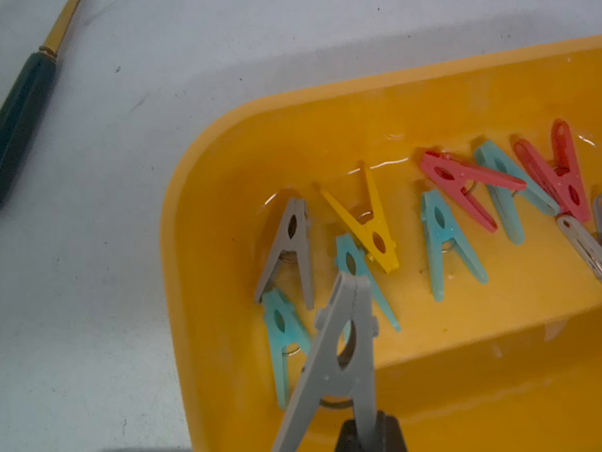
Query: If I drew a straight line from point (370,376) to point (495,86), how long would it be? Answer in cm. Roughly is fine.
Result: Approx. 12 centimetres
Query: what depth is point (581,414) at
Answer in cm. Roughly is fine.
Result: Approx. 13 centimetres
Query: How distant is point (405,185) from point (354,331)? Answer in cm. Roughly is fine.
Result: Approx. 11 centimetres
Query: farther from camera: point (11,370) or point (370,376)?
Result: Point (11,370)
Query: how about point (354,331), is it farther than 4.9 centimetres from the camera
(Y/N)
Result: Y
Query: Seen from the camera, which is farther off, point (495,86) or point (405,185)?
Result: Point (405,185)
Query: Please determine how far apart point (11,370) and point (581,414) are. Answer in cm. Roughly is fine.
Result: Approx. 27 centimetres
